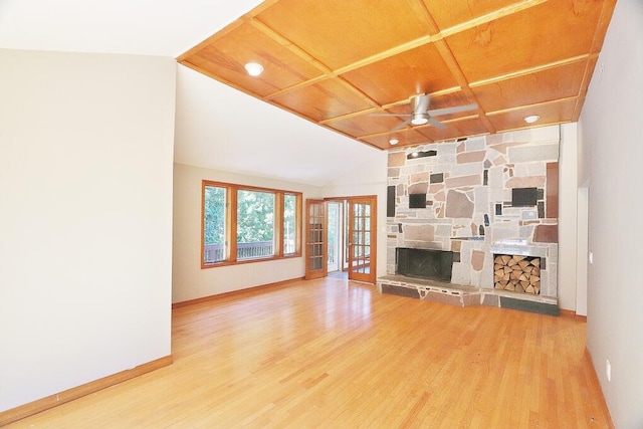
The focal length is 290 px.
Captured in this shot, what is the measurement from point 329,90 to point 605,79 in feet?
8.10

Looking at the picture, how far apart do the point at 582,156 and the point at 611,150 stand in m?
2.05

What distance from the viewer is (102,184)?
237 centimetres

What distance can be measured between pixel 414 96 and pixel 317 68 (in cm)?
124

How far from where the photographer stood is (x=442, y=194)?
5539 millimetres

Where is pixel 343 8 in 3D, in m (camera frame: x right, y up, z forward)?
(0.15, 1.47, 2.07)

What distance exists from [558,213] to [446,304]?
2238mm

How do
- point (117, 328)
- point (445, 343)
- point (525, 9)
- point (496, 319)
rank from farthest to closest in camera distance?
point (496, 319) → point (445, 343) → point (117, 328) → point (525, 9)

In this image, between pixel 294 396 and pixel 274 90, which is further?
pixel 274 90

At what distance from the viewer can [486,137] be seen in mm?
5102

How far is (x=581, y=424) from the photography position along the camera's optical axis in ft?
6.57

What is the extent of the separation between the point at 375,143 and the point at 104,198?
4575 millimetres

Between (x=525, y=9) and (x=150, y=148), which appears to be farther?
(x=150, y=148)

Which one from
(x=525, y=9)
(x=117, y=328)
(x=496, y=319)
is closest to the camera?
(x=525, y=9)

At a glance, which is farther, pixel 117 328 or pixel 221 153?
pixel 221 153

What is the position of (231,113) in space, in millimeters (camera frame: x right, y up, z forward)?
(-1160, 1309, 3738)

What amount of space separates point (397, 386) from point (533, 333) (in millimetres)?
2352

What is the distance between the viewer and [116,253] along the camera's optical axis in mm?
2436

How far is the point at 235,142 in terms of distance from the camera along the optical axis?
4438 mm

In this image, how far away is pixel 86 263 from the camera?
90.1 inches

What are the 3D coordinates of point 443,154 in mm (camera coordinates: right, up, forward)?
(2331, 1151, 5535)

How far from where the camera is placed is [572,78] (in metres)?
3.00

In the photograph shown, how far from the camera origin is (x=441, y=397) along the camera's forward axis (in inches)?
91.1
